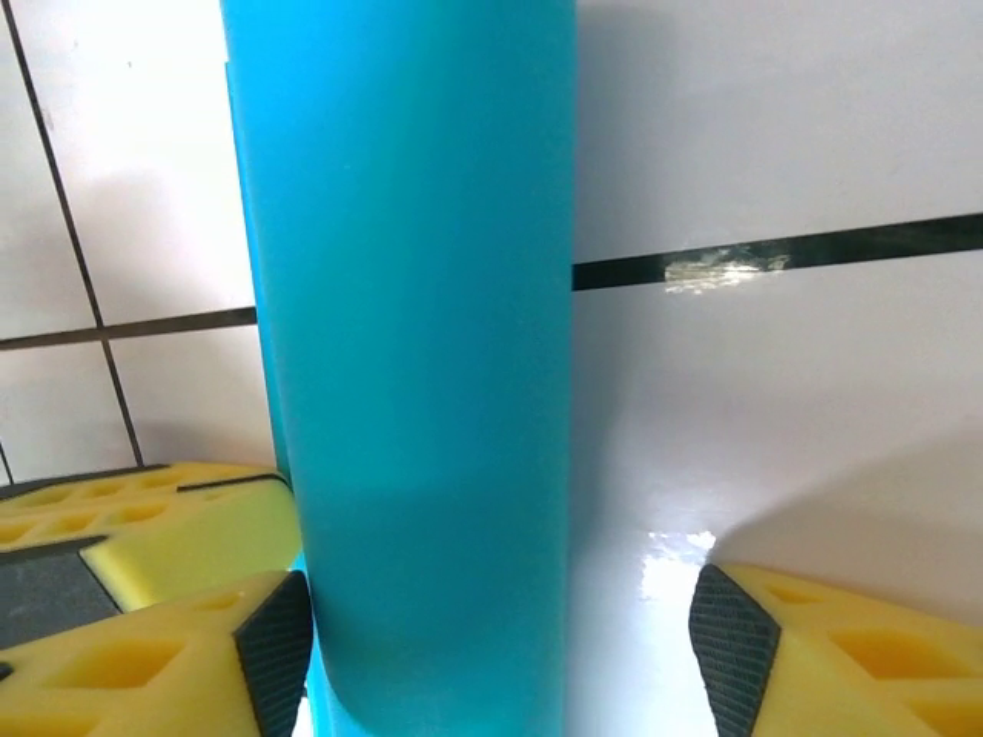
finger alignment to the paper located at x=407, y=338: 1.1 cm left / 4.8 cm up
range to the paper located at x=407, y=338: 6.3 cm
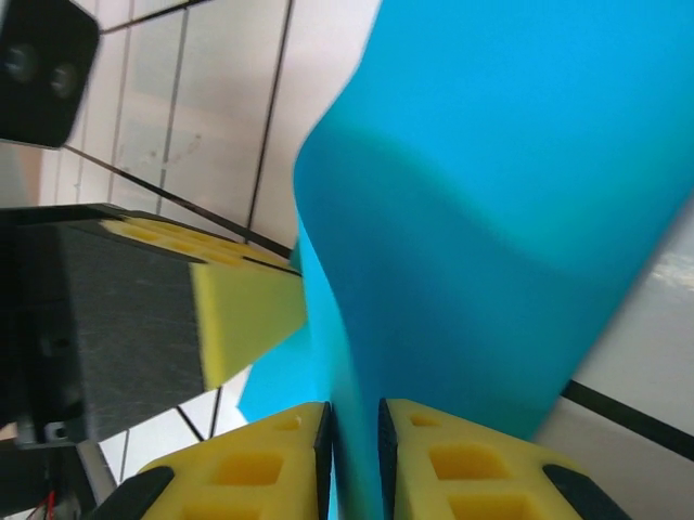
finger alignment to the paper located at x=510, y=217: 3.3 cm right / 4.1 cm up
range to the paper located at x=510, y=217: 9.2 cm
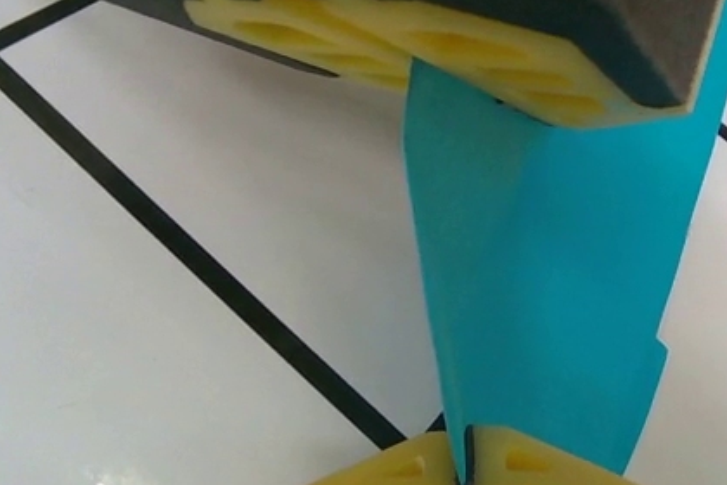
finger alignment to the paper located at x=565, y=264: 1.7 cm right / 1.3 cm up
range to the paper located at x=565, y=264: 11.8 cm
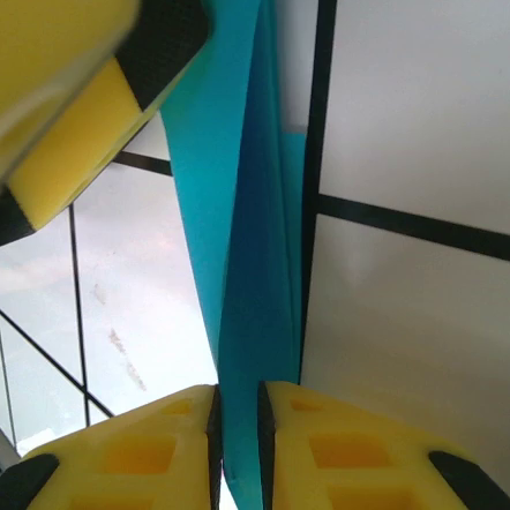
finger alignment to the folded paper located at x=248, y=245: 0.2 cm right / 2.8 cm up
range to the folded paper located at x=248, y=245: 9.6 cm
